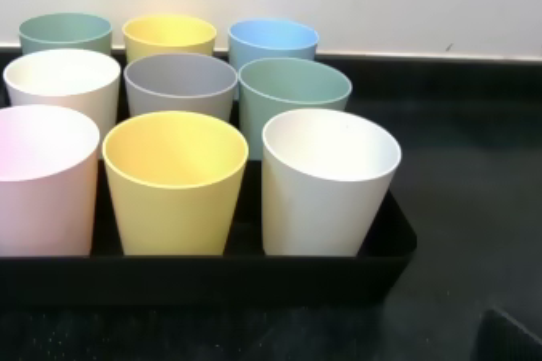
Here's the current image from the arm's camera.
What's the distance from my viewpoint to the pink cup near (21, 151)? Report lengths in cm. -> It's 29.6cm away.
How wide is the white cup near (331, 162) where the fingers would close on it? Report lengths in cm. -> About 6.4cm.
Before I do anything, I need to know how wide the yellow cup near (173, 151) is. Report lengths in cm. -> I'd say 6.4cm.
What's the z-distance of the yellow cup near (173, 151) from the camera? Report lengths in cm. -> Close to 30.0cm.
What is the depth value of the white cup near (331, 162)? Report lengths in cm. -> It's 31.1cm away.
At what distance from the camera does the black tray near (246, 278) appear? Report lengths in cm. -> Close to 27.7cm.
